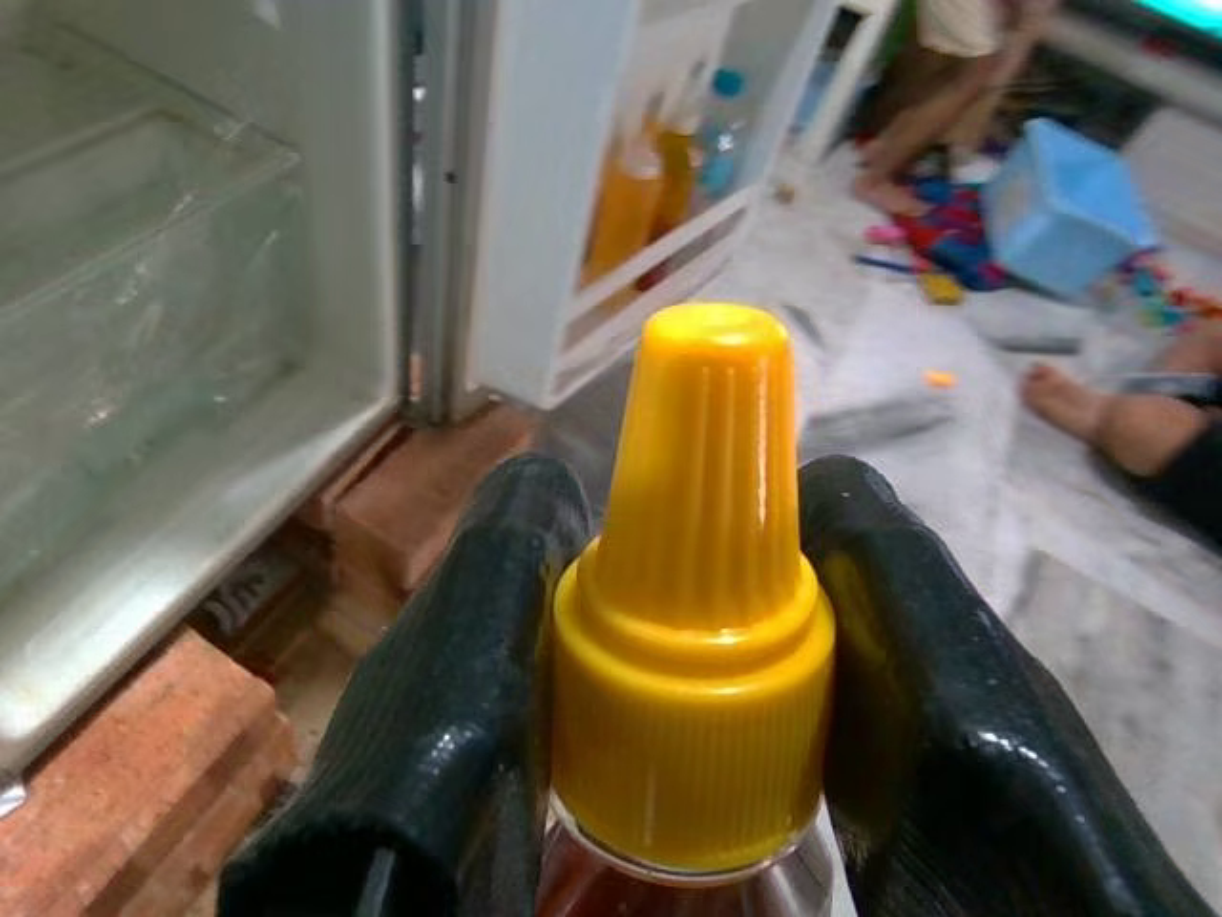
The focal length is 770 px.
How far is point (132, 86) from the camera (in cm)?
54.6
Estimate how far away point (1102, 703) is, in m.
0.954
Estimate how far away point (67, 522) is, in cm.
53.7
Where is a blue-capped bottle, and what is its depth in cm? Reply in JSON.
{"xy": [715, 134], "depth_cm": 72.4}
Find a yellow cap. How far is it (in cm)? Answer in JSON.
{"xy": [699, 459], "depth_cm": 6.4}
